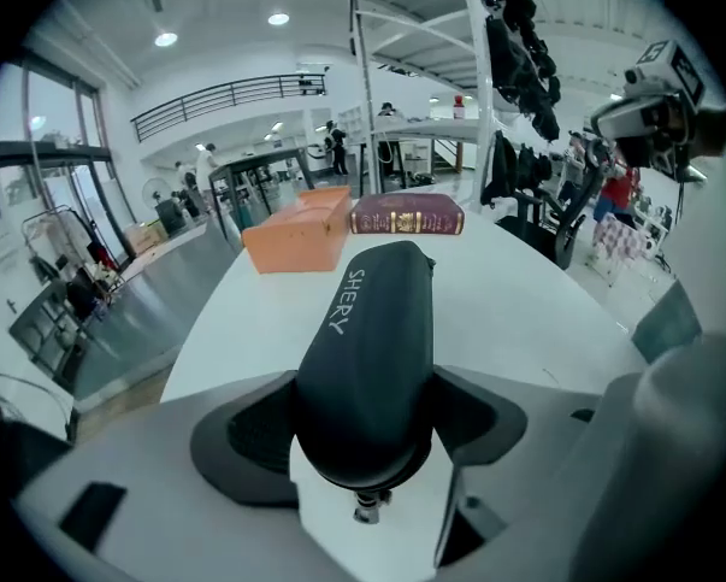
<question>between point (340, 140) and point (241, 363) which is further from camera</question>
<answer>point (340, 140)</answer>
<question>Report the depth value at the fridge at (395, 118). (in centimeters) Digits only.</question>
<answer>no fridge in this image</answer>
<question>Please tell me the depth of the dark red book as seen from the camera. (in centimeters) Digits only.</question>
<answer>32.8</answer>
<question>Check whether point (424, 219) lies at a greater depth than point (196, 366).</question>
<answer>yep</answer>
